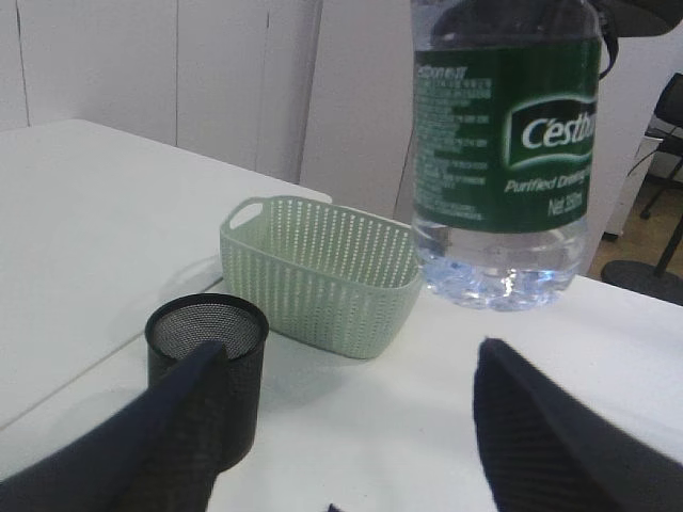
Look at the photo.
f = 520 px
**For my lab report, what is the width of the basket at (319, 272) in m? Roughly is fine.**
around 0.20 m

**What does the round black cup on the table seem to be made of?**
It seems to be made of metal mesh.

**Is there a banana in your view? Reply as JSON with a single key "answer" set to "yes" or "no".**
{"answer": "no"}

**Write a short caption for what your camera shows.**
A water bottle is held above a white table with a pale green basket and a black mesh cup.

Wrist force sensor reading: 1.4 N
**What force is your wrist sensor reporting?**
1.4 N

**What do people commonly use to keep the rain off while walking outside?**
An umbrella

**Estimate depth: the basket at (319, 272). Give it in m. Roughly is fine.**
around 0.47 m

